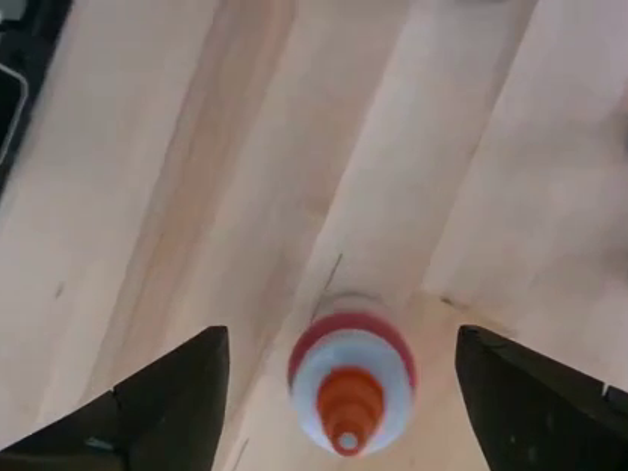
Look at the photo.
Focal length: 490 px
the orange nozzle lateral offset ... left: 1 millimeter
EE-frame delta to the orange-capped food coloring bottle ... left: 1 millimeter / down: 2 millimeters / forward: 0 millimeters
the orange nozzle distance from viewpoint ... 105 millimeters
